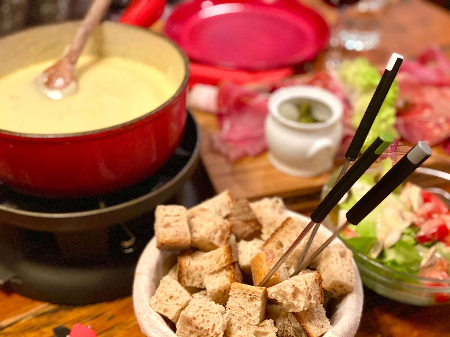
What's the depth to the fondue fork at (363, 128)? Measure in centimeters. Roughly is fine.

46 centimetres

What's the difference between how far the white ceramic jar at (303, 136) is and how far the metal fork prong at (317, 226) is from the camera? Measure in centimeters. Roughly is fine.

22 centimetres

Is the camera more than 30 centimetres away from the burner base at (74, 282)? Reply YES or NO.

YES

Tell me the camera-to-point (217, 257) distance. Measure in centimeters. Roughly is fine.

54 centimetres

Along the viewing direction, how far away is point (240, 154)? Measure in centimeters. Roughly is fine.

77 centimetres

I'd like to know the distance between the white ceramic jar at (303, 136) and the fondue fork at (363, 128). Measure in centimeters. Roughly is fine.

26 centimetres

